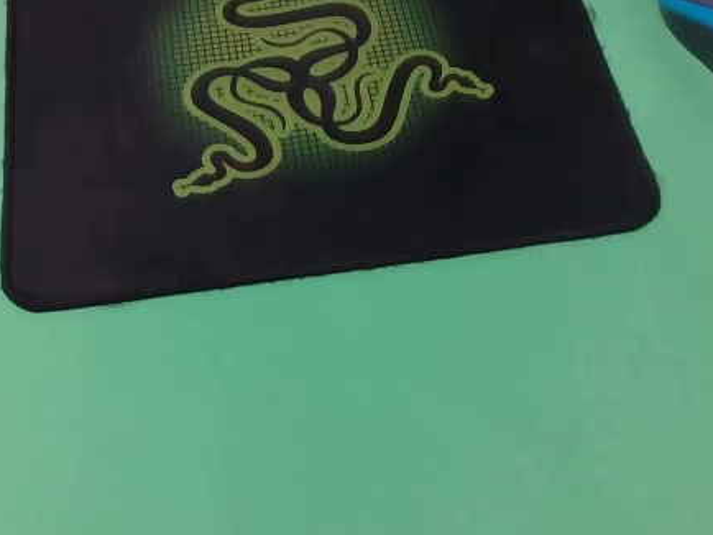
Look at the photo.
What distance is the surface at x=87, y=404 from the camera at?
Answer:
It's 37.2 cm away.
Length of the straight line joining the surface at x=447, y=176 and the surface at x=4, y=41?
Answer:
My estimate is 21.8 cm.
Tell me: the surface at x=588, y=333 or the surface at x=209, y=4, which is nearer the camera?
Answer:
Going with the surface at x=588, y=333.
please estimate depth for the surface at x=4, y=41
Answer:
The camera is 46.3 cm from the surface at x=4, y=41.
